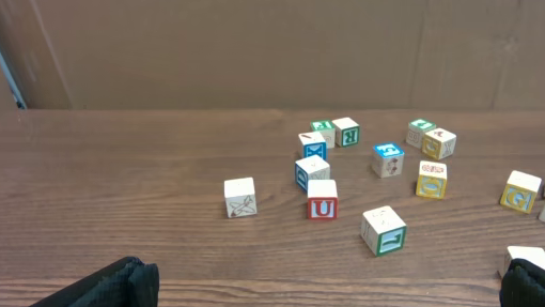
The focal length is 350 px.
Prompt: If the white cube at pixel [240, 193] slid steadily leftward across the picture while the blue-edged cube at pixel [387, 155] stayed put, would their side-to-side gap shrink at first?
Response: No

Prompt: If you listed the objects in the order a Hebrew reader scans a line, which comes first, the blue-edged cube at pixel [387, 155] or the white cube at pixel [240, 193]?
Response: The blue-edged cube

